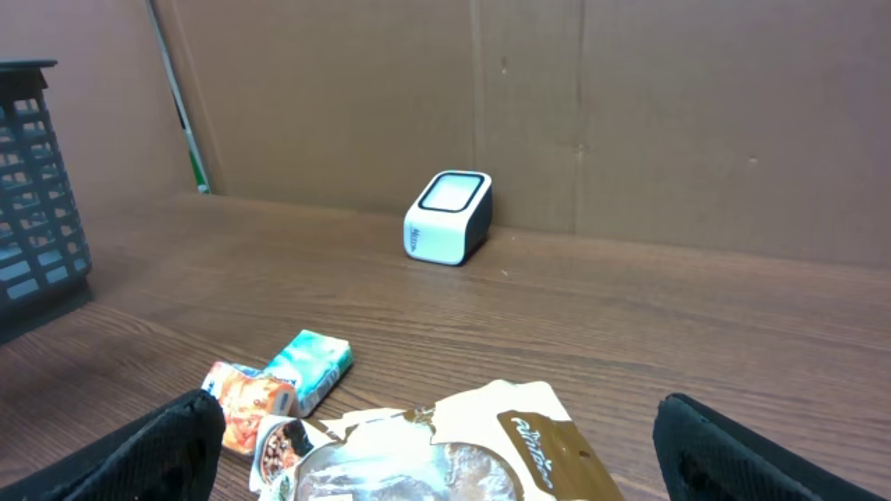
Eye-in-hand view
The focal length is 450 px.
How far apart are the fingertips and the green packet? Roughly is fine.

Roughly 31 centimeters.

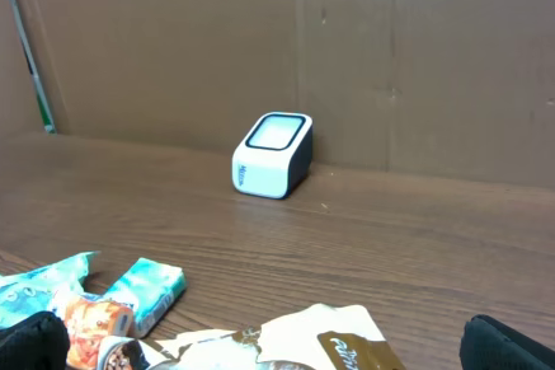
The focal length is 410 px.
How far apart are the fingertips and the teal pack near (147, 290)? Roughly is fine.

Roughly 30 centimeters.

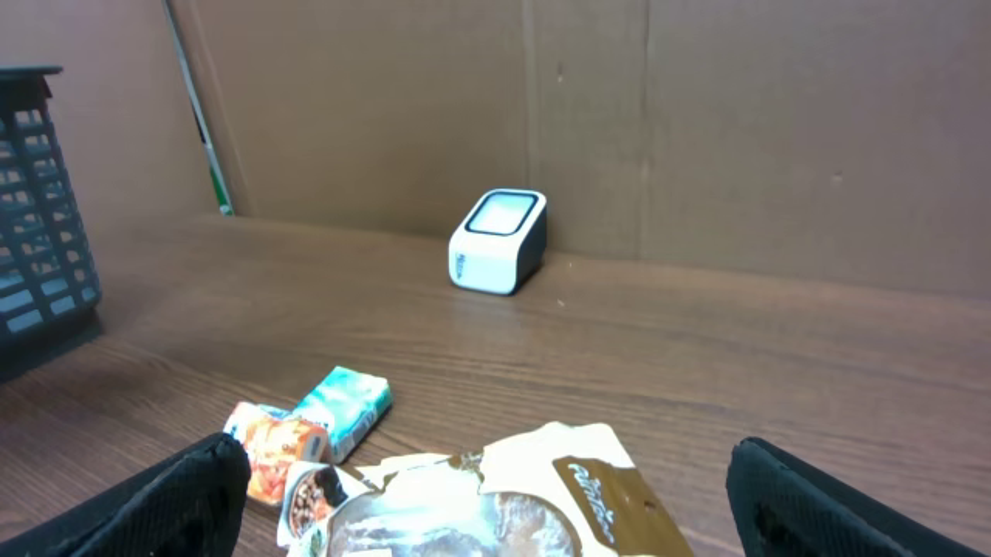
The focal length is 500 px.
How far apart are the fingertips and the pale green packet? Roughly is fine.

Roughly 31 centimeters.

